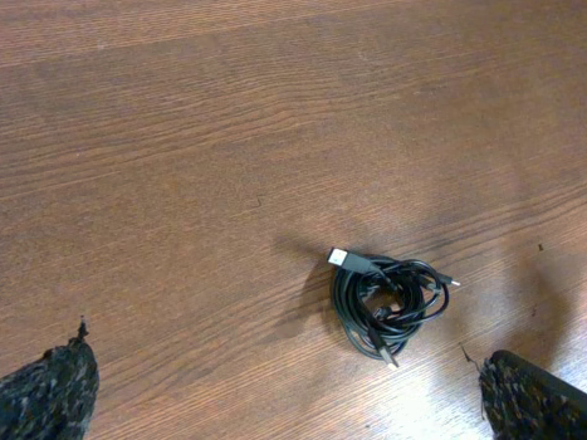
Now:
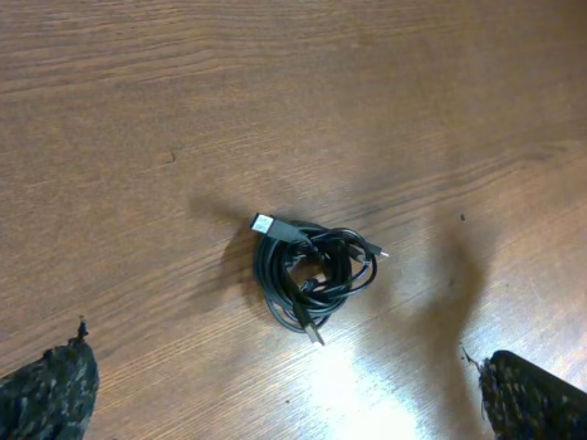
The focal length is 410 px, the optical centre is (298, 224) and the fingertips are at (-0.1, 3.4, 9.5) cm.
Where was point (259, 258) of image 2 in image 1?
[336, 288]
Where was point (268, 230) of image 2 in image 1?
[342, 263]
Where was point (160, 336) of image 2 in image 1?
[251, 358]
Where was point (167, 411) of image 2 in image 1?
[258, 427]
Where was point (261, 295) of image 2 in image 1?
[339, 322]
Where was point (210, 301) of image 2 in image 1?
[293, 327]
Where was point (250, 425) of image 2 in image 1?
out of view
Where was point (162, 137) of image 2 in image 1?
[250, 186]
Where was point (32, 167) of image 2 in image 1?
[150, 216]
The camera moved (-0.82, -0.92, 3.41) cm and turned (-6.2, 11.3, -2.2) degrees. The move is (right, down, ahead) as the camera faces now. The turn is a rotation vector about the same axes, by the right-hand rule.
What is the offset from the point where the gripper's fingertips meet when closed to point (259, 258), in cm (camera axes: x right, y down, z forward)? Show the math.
In image 1: (336, 288)
Lens distortion: small
With the camera's turn undone = (336, 288) rotated by (6.2, -11.3, 2.2) degrees = (253, 243)
Parallax in y = 243 - 258 = -15 px
Pixels from centre = 243 - 224 = 19 px
Depth = (focal length * move down - pixels from centre * move ahead) / parallax = (410 * (-0.92) - 19 * 3.41) / (-15) = (-377.2 - 64.79) / (-15) = -441.99 / (-15) = 29.5 cm
Right of the camera = (x - centre x) * depth / focal length = (259 - 298) * 29.5 / 410 = -2.8 cm
Down from the camera = (y - centre y) * depth / focal length = (258 - 224) * 29.5 / 410 = 2.4 cm
From the fingertips = (right, down, depth) - fingertips = (-2.8, 2.4, 29.5) - (-0.1, 3.4, 9.5) = (-2.7, -1.0, 20.0) cm
Would the fingertips close on that exact spot? no
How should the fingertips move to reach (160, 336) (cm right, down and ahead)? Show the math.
In image 1: (251, 358)
Lens distortion: small
With the camera's turn undone = (251, 358) rotated by (6.2, -11.3, 2.2) degrees = (164, 312)
Parallax in y = 312 - 336 = -24 px
Pixels from centre = 312 - 224 = 88 px
Depth = (focal length * move down - pixels from centre * move ahead) / parallax = (410 * (-0.92) - 88 * 3.41) / (-24) = (-377.2 - 300.08) / (-24) = -677.28 / (-24) = 28.2 cm
Right of the camera = (x - centre x) * depth / focal length = (160 - 298) * 28.2 / 410 = -9.5 cm
Down from the camera = (y - centre y) * depth / focal length = (336 - 224) * 28.2 / 410 = 7.7 cm
From the fingertips = (right, down, depth) - fingertips = (-9.5, 7.7, 28.2) - (-0.1, 3.4, 9.5) = (-9.4, 4.3, 18.7) cm
Would the fingertips close on that exact spot? no
